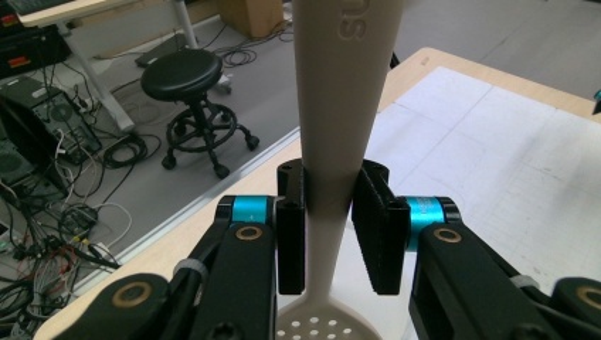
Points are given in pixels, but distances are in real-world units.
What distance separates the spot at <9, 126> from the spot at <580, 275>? About 180 cm, straight-line.
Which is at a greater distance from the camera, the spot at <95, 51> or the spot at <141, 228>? It would be the spot at <95, 51>.
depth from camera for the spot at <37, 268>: Somewhere near 113 cm.
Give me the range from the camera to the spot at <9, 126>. Close to 125 cm.
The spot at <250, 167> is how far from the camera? Depth: 142 cm.
